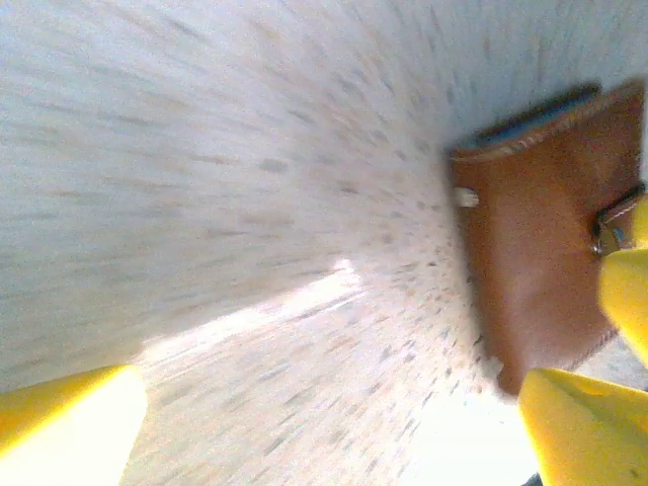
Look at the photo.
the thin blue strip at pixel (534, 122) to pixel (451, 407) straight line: 4.7 inches
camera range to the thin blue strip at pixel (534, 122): 5.5 inches
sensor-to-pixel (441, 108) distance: 5.1 inches
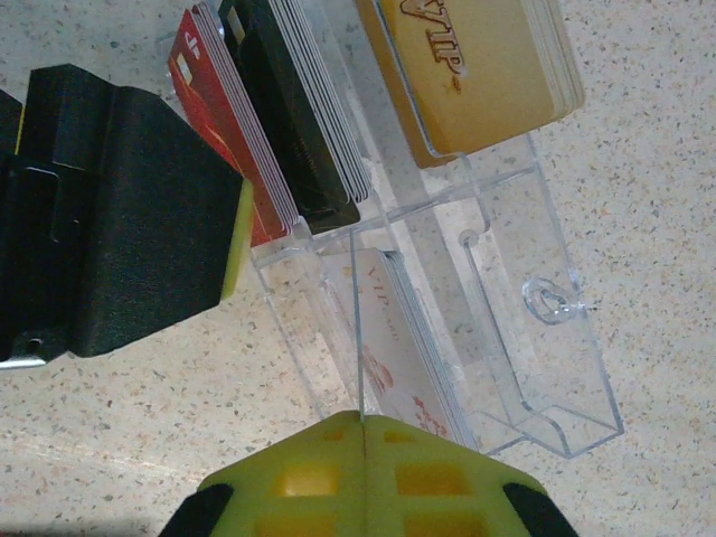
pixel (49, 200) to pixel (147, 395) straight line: 6.0 inches
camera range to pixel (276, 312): 8.8 inches
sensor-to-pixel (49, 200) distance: 3.4 inches
